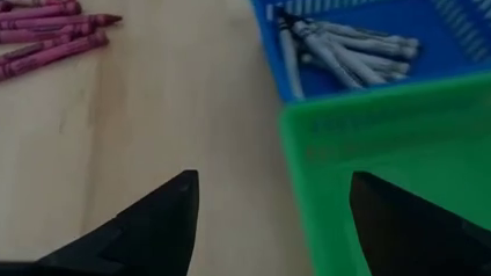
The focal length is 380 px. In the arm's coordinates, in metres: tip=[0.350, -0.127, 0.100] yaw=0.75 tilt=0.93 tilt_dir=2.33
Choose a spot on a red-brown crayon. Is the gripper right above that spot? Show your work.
Red-brown crayon: at (81, 45)
Where the gripper would land: (268, 268)
Error right in the picture ≈ -0.127 m
Error up in the picture ≈ 0.148 m
Picture right, in the arm's axes = (cos(yaw), sin(yaw)) = (cos(0.75), sin(0.75)) = (0.732, 0.682)
Picture up, in the arm's axes = (-sin(yaw), cos(yaw)) = (-0.682, 0.732)
Move = error right × picture right + error up × picture up = -0.127 × (0.732, 0.682) + 0.148 × (-0.682, 0.732) = (-0.194, 0.022) m
Goal = tip + move = (0.350, -0.127) + (-0.194, 0.022) = (0.156, -0.105) m
Length of the move = √((-0.194)² + 0.022²) = 0.195 m
Lined up (within 0.02 m)? 0.195 ≥ 0.02, so no
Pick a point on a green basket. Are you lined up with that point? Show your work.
Green basket: at (490, 140)
Where the gripper would land: (268, 268)
Error right in the picture ≈ 0.132 m
Error up in the picture ≈ 0.067 m
Picture right, in the arm's axes = (cos(yaw), sin(yaw)) = (cos(0.75), sin(0.75)) = (0.732, 0.682)
Picture up, in the arm's axes = (-sin(yaw), cos(yaw)) = (-0.682, 0.732)
Move = error right × picture right + error up × picture up = 0.132 × (0.732, 0.682) + 0.067 × (-0.682, 0.732) = (0.051, 0.139) m
Goal = tip + move = (0.350, -0.127) + (0.051, 0.139) = (0.401, 0.012) m
Length of the move = √(0.051² + 0.139²) = 0.148 m
Lined up (within 0.02 m)? 0.148 ≥ 0.02, so no
